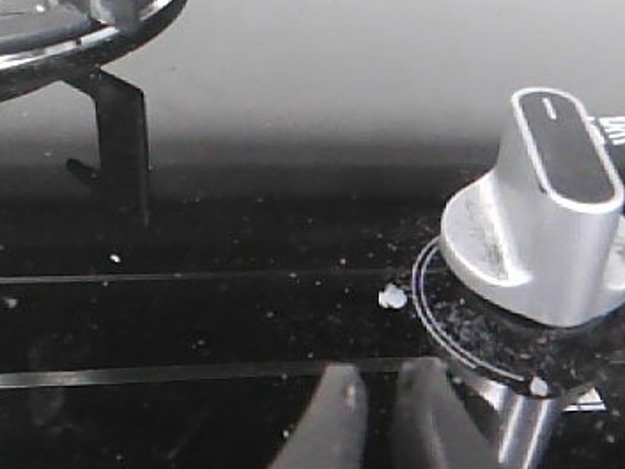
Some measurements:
**Depth estimate for the spot at pixel <96, 299>, please. Give it in millimetres.**
187 mm.

**What's the z-distance of the spot at pixel <123, 381> from the camera (millimetres)?**
169 mm.

**What's the distance to the spot at pixel <181, 397> from the camera position (millimetres)?**
166 mm.

**Depth of the spot at pixel <576, 123> from the viewer (millimetres)?**
169 mm.

**How far does the spot at pixel <181, 397> sit from the spot at pixel <586, 298> (millimetres)?**
77 mm.

